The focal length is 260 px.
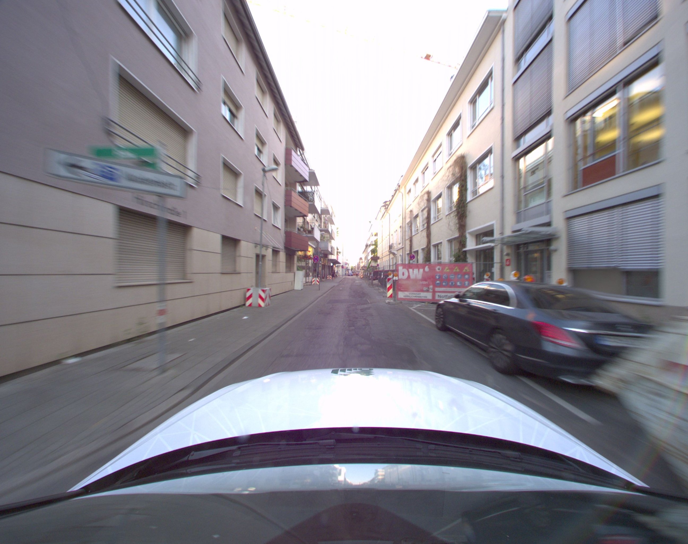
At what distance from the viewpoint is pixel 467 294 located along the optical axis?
579 cm

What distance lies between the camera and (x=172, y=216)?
6597mm

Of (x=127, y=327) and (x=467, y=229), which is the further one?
(x=467, y=229)

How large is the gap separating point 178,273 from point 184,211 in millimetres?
1706

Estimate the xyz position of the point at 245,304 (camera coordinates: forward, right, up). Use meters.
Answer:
(11.06, -4.42, -1.43)

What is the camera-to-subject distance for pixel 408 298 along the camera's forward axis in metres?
12.4

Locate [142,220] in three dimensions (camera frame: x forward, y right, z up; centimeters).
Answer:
(593, -475, 113)

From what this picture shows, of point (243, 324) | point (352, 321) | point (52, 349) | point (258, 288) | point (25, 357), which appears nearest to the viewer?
point (25, 357)

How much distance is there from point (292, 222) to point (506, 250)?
601 inches

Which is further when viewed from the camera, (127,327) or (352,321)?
(352,321)

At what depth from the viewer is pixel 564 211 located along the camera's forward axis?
27.6 feet

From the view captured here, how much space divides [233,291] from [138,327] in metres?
4.54

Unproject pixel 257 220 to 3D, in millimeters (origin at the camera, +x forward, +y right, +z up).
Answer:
(12462, -4423, 2410)

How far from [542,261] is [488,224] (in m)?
4.19

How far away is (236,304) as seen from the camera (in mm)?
10313

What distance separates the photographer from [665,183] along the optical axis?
18.6 feet

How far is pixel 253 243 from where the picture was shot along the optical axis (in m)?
12.0

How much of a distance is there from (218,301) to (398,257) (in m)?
32.2

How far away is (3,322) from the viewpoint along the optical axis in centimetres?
342

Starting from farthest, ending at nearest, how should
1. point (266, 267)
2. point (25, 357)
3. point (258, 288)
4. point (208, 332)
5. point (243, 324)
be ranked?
point (266, 267), point (258, 288), point (243, 324), point (208, 332), point (25, 357)

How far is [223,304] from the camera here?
933cm

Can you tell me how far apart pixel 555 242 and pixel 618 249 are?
2.07 metres

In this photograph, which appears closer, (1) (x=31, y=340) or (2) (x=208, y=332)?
(1) (x=31, y=340)
